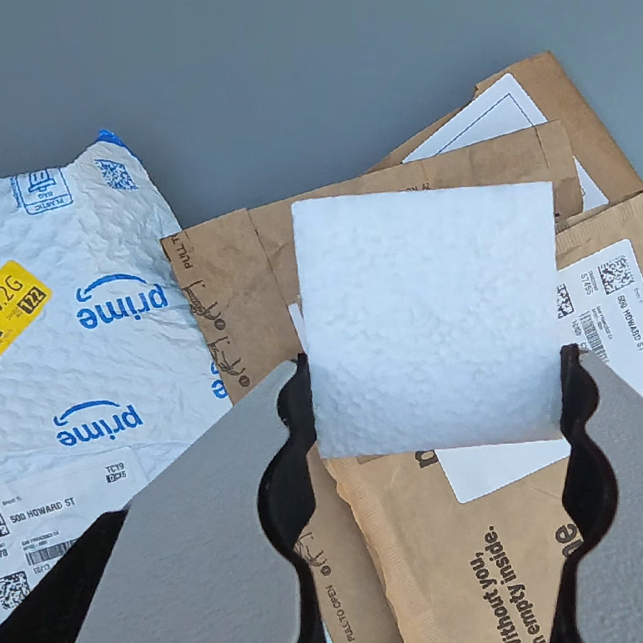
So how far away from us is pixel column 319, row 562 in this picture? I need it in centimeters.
39.1 cm.
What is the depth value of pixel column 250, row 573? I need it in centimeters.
8.1 cm.
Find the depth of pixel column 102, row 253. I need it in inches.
15.0 in.
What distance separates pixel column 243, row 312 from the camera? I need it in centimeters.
38.7 cm.
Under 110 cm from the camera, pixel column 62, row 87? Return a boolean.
True
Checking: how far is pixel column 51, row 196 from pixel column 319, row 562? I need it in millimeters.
241 mm.
